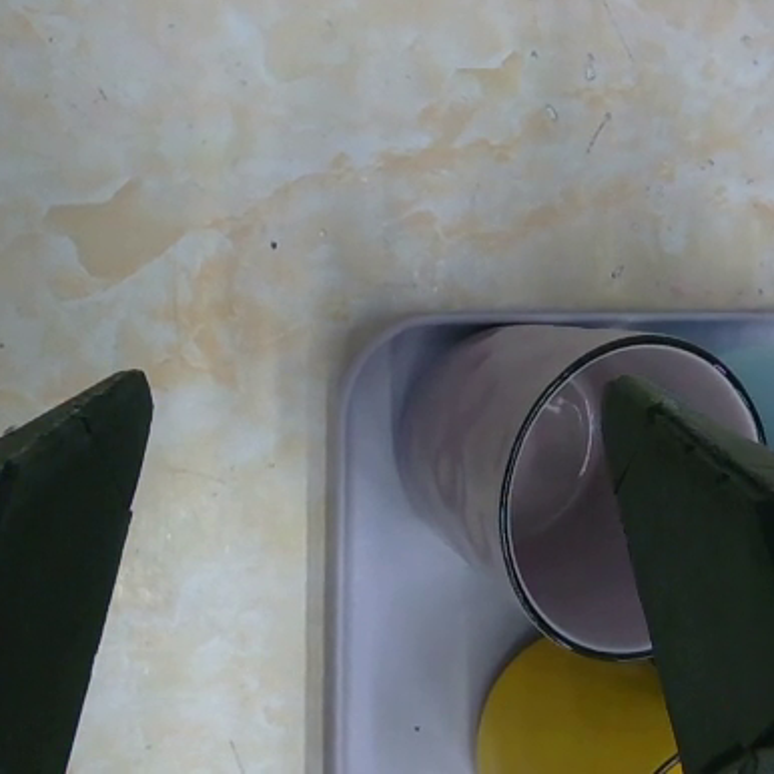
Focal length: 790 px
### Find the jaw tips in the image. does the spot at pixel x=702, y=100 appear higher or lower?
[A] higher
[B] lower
A

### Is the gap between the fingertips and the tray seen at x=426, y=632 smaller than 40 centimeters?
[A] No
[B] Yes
B

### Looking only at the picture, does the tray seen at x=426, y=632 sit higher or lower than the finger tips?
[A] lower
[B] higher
A

